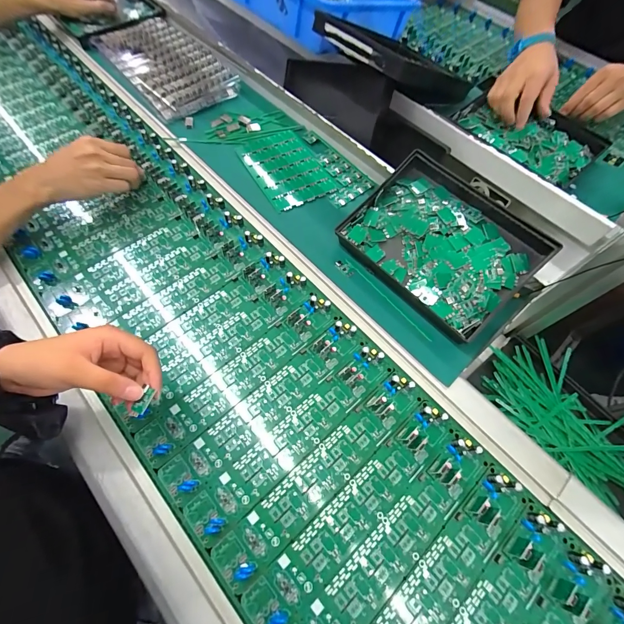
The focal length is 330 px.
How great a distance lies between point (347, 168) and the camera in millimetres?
564

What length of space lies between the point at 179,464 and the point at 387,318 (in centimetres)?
30.6

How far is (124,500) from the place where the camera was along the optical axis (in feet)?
1.067

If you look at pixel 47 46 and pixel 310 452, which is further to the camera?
pixel 47 46

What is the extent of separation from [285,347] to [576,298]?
1.263 feet

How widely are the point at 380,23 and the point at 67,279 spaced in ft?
2.474

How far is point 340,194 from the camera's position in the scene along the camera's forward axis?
0.538m

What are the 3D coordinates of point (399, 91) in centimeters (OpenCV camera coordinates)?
(15.5, -39.1, 59.0)

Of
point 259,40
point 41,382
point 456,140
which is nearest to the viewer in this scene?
point 41,382

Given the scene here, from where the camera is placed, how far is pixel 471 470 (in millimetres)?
370

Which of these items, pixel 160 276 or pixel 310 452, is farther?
pixel 160 276

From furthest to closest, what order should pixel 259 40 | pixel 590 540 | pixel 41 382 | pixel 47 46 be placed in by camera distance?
pixel 259 40, pixel 47 46, pixel 590 540, pixel 41 382

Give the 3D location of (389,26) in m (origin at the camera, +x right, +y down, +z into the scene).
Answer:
(0.159, -0.591, 0.688)

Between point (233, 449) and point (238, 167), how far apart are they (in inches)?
17.49

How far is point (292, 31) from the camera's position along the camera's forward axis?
0.650 m

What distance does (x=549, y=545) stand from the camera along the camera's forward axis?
0.340 metres

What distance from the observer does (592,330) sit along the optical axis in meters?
1.140

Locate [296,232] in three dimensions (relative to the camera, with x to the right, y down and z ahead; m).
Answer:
(-0.024, -0.121, 0.503)

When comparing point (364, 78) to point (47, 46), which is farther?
point (47, 46)

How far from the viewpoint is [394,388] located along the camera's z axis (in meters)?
0.400

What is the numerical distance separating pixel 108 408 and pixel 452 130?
0.671 meters

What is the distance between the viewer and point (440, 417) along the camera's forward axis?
0.384 meters

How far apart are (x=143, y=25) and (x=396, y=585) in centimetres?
108.6
